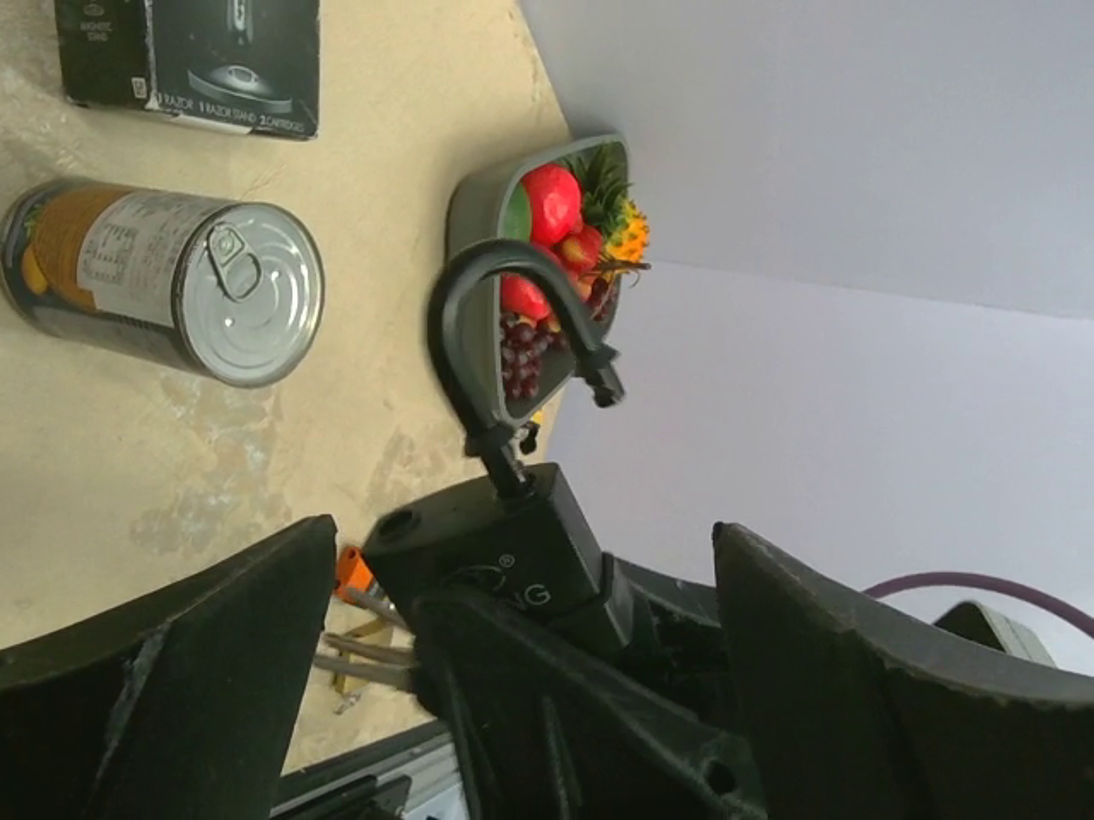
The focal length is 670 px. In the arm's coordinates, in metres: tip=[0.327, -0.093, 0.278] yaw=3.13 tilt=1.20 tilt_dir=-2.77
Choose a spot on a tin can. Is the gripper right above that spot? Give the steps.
Tin can: at (176, 281)
Going straight down, the gripper lands at: (513, 523)
Gap right in the image ≈ 0.054 m (measured parallel to the ground, though from here the point appears left of the landing spot)
Gap up in the image ≈ 0.022 m
Image right, in the arm's axes = (cos(yaw), sin(yaw)) = (cos(3.13), sin(3.13)) = (-1.000, 0.012)
Image up, in the arm's axes = (-sin(yaw), cos(yaw)) = (-0.012, -1.000)
Move = gap right × image right + gap up × image up = 0.054 × (-1.000, 0.012) + 0.022 × (-0.012, -1.000) = (-0.054, -0.021) m
Goal = tip + move = (0.327, -0.093) + (-0.054, -0.021) = (0.273, -0.114) m
Distance to move = √((-0.054)² + (-0.021)²) = 0.058 m
Lined up (within 0.02 m)? 0.058 ≥ 0.02, so no
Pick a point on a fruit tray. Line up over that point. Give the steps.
Fruit tray: at (481, 214)
Going straight down, the gripper lands at: (513, 523)
Gap right in the image ≈ 0.390 m (measured parallel to the ground, though from here the point appears left of the landing spot)
Gap up in the image ≈ -0.017 m (measured parallel to the ground, though from here the point appears above the landing spot)
Image right, in the arm's axes = (cos(yaw), sin(yaw)) = (cos(3.13), sin(3.13)) = (-1.000, 0.012)
Image up, in the arm's axes = (-sin(yaw), cos(yaw)) = (-0.012, -1.000)
Move = gap right × image right + gap up × image up = 0.390 × (-1.000, 0.012) + (-0.017) × (-0.012, -1.000) = (-0.390, 0.022) m
Goal = tip + move = (0.327, -0.093) + (-0.390, 0.022) = (-0.063, -0.071) m
Distance to move = √((-0.390)² + 0.022²) = 0.391 m
Lined up already (within 0.02 m)? 0.391 ≥ 0.02, so no
